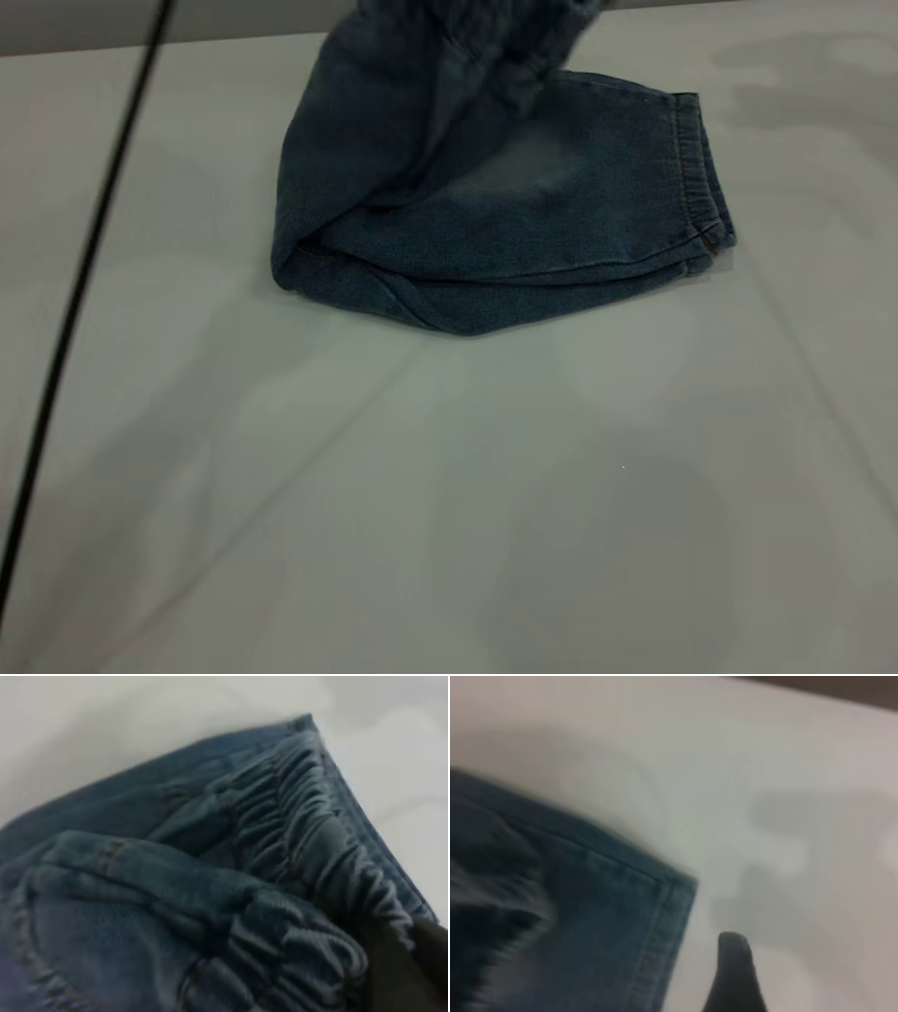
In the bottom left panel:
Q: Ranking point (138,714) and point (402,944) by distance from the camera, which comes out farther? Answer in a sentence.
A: The more distant is point (138,714).
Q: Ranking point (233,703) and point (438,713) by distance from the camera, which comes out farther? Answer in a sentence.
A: The more distant is point (438,713).
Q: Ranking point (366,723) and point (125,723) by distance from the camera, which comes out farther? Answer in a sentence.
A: The more distant is point (366,723).
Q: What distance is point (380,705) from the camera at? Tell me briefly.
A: Roughly 37.4 cm.
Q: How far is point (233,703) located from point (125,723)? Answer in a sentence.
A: It comes to 8.5 cm.
